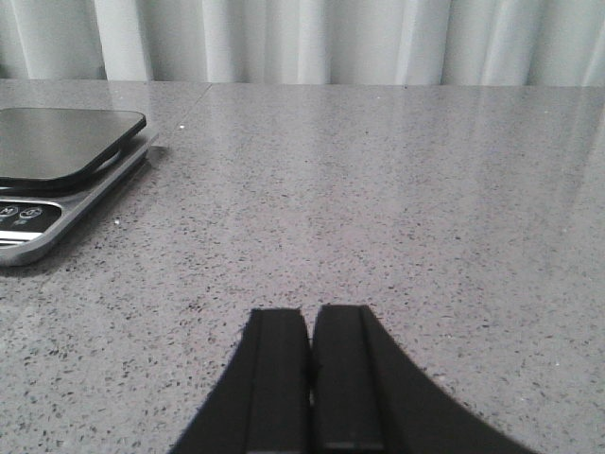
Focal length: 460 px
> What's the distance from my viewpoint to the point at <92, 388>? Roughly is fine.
19 centimeters
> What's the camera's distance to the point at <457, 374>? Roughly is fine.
20 centimeters
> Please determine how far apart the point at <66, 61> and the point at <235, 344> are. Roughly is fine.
63 centimeters
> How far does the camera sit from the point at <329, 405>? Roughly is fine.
8 centimeters
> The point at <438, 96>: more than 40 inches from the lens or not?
No
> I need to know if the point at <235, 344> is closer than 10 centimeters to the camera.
No
